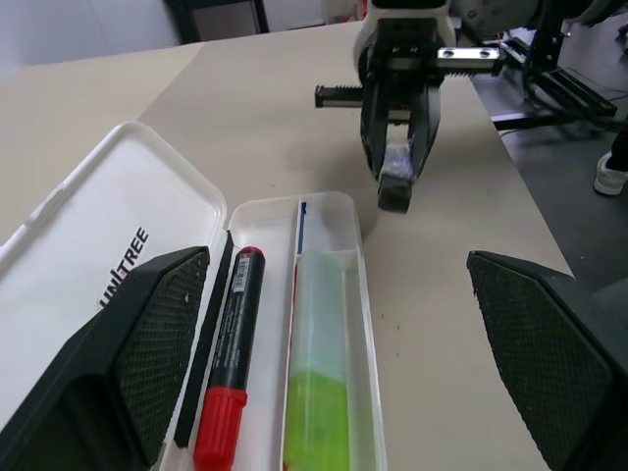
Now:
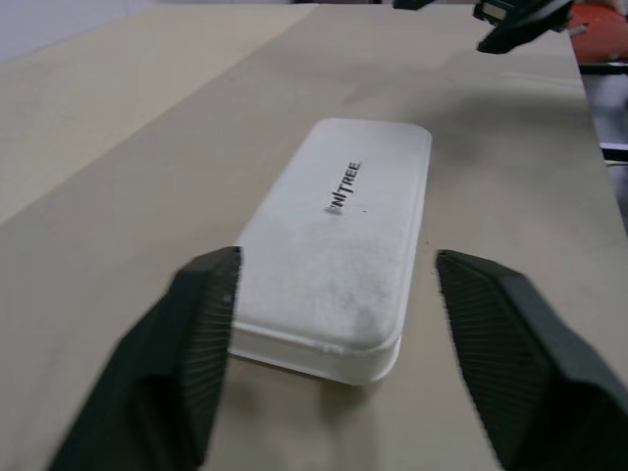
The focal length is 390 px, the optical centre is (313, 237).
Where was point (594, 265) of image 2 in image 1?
hidden
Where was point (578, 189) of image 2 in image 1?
[496, 223]
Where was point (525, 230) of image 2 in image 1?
[459, 285]
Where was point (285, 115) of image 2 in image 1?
hidden
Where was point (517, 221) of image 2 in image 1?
[450, 276]
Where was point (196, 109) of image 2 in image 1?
hidden
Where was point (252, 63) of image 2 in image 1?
hidden
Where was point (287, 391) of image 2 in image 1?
out of view
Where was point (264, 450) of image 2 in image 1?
out of view
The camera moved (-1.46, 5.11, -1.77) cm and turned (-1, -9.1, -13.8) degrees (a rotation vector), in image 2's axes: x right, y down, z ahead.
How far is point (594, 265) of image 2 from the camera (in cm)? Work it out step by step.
Same point in image 1: hidden, so can't triangulate
Depth: about 20.0 cm
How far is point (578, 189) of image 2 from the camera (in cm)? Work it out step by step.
Same point in image 1: (496, 223)
Lens distortion: small
Without the rotation = (496, 223) rotated by (1, 9.1, 13.8) degrees = (576, 271)
Parallax in y = 271 - 189 = 82 px
Pixels from centre = 271 - 237 = 34 px
Depth = (focal length * move down - pixels from centre * move ahead) / parallax = (390 * 5.11 - 34 * (-1.77)) / 82 = (1992.9 - (-60.18)) / 82 = 2053.08 / 82 = 25.0 cm
